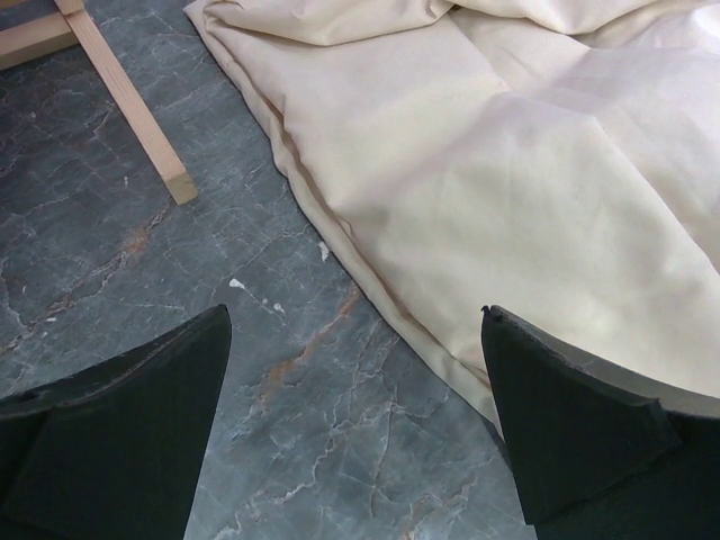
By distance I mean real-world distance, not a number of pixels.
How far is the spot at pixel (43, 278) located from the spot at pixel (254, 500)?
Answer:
146 mm
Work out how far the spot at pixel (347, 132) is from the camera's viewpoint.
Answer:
216 mm
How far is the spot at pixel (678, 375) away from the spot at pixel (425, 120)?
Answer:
153 mm
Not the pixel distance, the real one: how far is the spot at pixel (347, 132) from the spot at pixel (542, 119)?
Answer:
90 mm
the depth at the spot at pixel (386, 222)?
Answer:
199 mm
